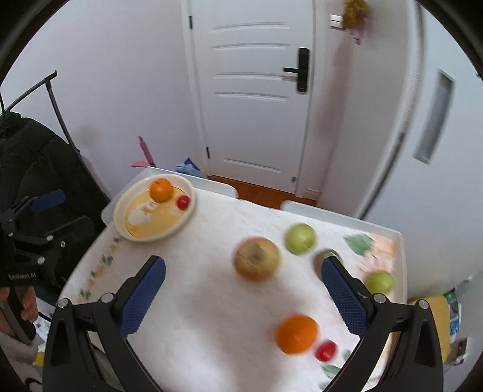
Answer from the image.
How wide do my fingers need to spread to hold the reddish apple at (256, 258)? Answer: 6.5 cm
